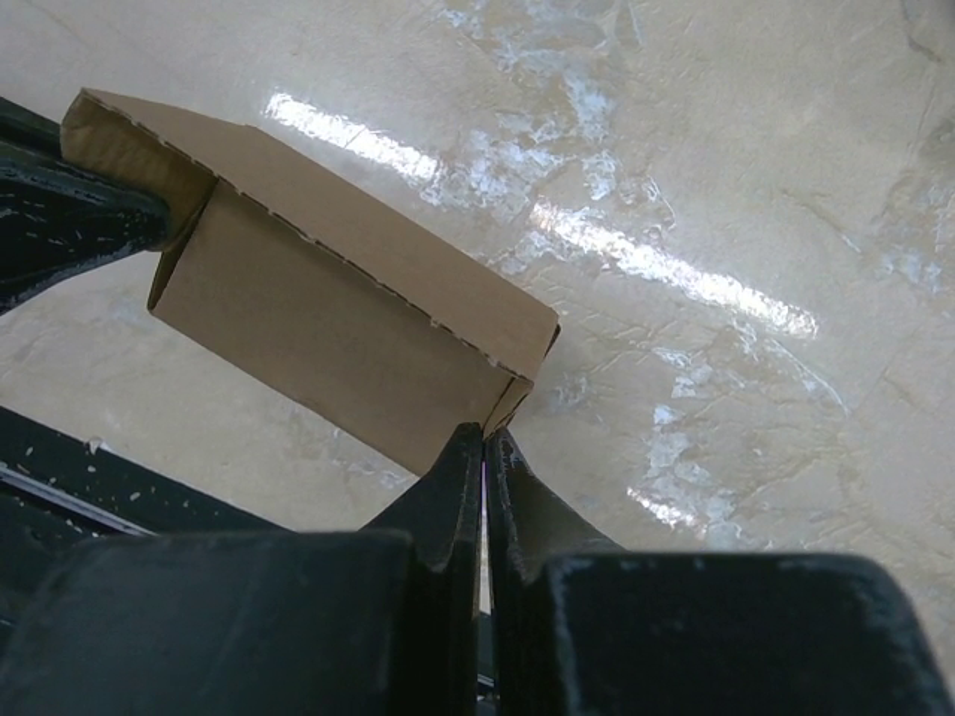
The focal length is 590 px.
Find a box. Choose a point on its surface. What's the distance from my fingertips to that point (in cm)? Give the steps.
Where the fingertips would meet: at (483, 437), depth ≈ 14.9 cm
Box: at (290, 272), depth ≈ 16.7 cm
Forward = object depth − fingertip depth = 16.7 − 14.9 = 1.8 cm
Right of the fingertips ≈ -5.5 cm
Down from the fingertips ≈ -4.5 cm
Total distance = √(forward² + right² + down²) = √(1.8² + (-5.5)² + (-4.5)²) = 7.3 cm
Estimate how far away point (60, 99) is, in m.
0.274
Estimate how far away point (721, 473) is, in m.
0.272
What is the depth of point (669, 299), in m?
0.266
